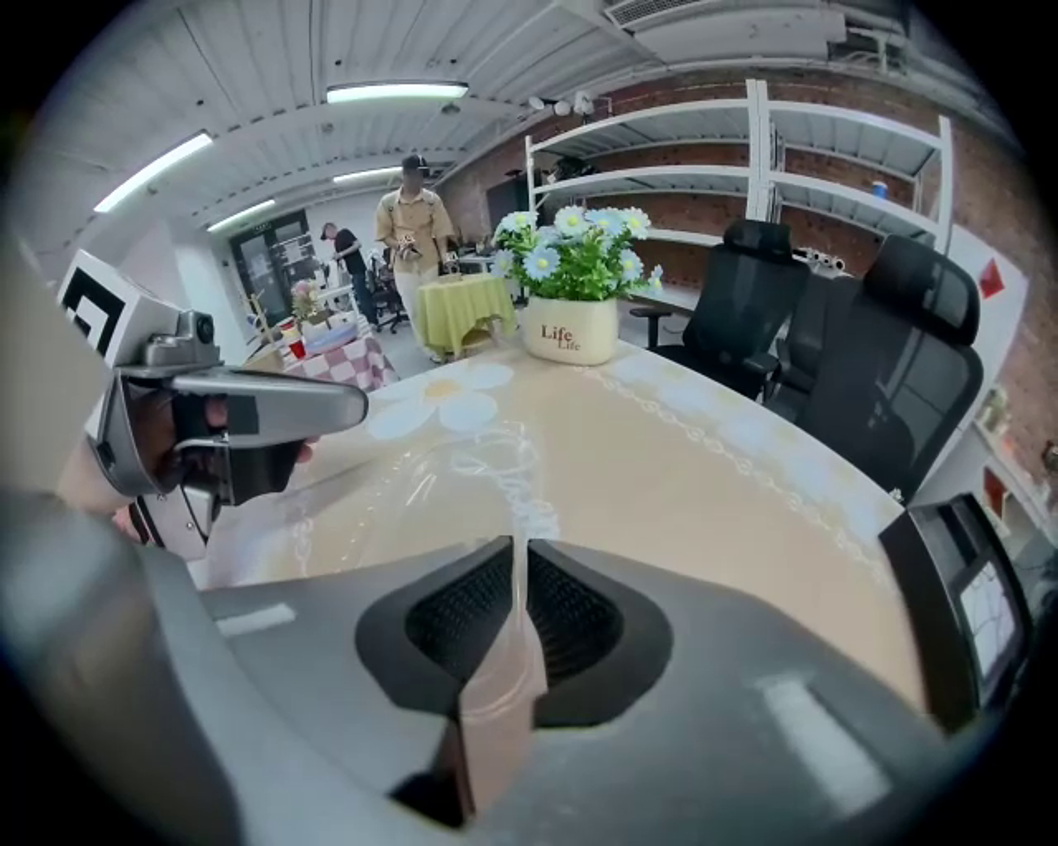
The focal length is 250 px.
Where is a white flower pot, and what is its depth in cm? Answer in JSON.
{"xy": [559, 331], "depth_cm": 28.2}
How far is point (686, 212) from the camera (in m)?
1.441
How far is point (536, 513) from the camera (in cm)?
15.4
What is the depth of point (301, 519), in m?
0.148
